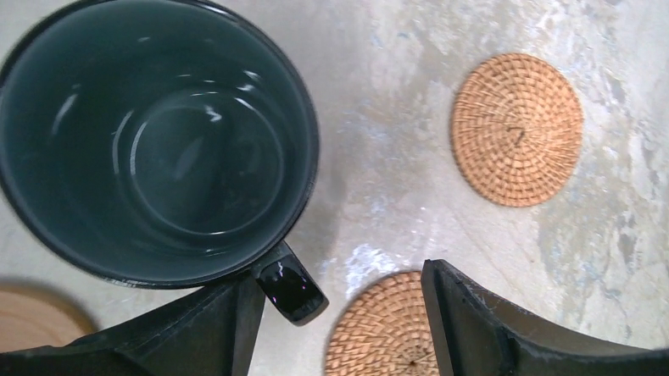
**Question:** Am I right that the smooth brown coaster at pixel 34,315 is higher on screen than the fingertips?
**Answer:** No.

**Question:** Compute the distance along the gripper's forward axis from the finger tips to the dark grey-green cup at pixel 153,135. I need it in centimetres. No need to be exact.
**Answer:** It's 4 cm.

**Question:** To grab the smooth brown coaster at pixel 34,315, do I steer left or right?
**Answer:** Left, judging by the image.

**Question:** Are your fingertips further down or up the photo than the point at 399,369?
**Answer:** In the photo, the fingertips appear further up.

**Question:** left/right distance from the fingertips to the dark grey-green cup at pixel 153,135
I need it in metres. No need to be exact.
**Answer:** Something like 0.08 m to the left.

